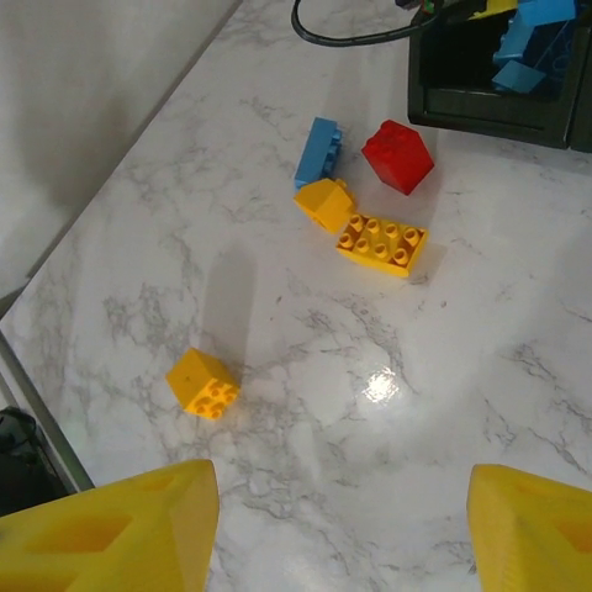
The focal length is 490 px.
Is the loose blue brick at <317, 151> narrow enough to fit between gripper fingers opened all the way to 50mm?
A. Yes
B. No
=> A.
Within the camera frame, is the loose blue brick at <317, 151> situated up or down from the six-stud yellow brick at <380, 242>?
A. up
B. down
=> A.
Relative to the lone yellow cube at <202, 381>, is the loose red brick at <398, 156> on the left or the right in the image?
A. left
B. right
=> B.
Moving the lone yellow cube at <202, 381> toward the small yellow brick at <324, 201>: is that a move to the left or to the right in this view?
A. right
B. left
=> A.
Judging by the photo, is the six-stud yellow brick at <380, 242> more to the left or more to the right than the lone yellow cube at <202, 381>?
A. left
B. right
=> B.
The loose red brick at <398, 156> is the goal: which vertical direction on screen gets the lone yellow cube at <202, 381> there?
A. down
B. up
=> B.
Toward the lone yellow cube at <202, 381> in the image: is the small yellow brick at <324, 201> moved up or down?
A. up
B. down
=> B.
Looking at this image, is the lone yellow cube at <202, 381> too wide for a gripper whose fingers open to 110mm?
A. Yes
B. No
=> B.
